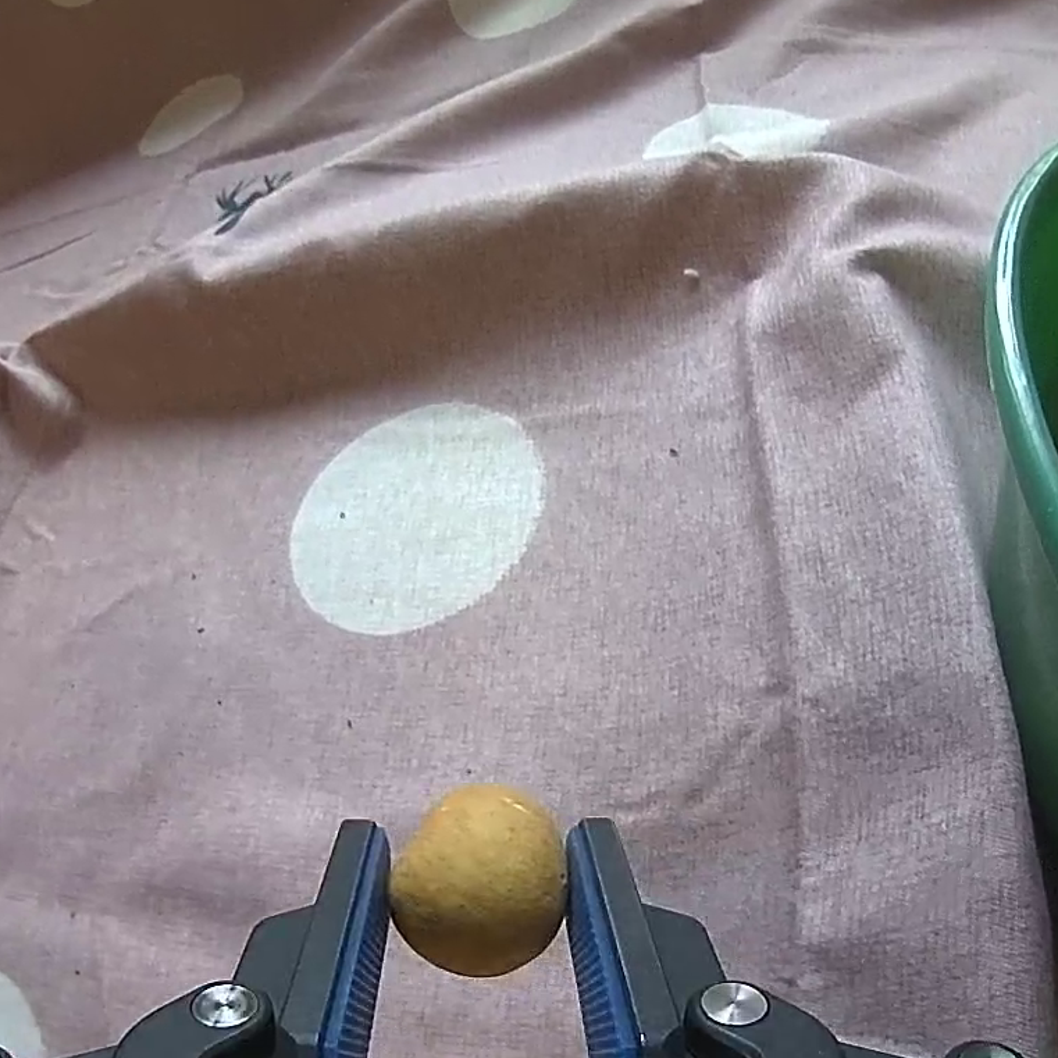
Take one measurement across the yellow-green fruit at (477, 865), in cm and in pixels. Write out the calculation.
True size ≈ 2.7 cm
Edge pixels: (477, 784), (477, 976)
Size in the image = 976 - 784 = 192 px
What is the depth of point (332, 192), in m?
0.27
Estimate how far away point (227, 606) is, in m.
0.22
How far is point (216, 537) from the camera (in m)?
0.23
